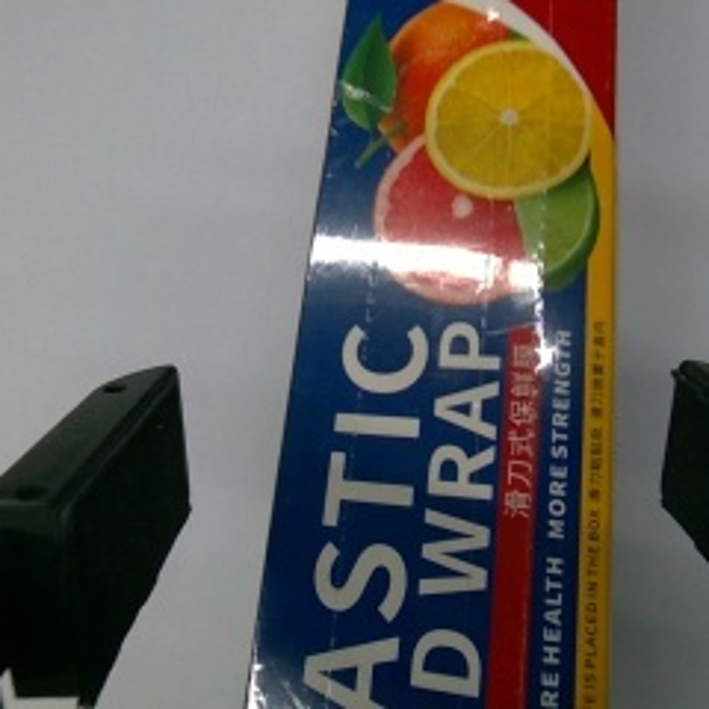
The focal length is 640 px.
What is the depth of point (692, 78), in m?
0.176
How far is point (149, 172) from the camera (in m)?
0.192
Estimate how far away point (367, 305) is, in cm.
10.8
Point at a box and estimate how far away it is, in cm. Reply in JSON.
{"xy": [441, 385], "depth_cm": 10.2}
